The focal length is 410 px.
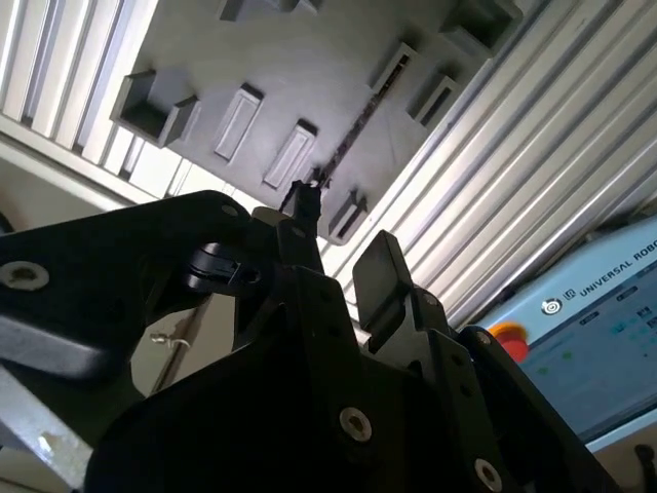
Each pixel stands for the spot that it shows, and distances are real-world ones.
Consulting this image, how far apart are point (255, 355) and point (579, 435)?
49.1 centimetres

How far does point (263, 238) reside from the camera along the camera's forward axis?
111 mm

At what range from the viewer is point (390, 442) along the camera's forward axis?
0.227 feet

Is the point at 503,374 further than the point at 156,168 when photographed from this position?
No

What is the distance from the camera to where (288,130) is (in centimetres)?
30.7

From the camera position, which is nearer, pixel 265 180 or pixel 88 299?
pixel 88 299

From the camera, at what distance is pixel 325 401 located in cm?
6.4

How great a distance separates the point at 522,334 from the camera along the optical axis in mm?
361

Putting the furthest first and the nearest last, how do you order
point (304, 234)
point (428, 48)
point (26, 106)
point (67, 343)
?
1. point (26, 106)
2. point (428, 48)
3. point (304, 234)
4. point (67, 343)

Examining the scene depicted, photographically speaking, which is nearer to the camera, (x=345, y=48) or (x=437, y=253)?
(x=345, y=48)

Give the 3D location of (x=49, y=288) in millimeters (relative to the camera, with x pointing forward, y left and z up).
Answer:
(65, 45, -7)

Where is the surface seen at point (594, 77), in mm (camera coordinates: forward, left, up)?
(292, -194, 122)

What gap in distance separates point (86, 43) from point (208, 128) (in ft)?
0.334

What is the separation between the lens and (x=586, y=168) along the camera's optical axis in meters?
0.324

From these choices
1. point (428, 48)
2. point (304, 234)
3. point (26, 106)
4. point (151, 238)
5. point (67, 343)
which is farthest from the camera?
point (26, 106)

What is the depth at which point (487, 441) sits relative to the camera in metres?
0.072

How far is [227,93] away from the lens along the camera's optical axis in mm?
296

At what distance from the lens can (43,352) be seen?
0.060 metres

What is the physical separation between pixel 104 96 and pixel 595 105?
371 mm

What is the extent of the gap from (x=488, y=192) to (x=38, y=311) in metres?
0.332

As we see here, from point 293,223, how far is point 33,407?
0.249 feet

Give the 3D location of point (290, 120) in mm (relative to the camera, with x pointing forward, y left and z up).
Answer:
(304, 28, 94)

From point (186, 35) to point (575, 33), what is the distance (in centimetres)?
27.0
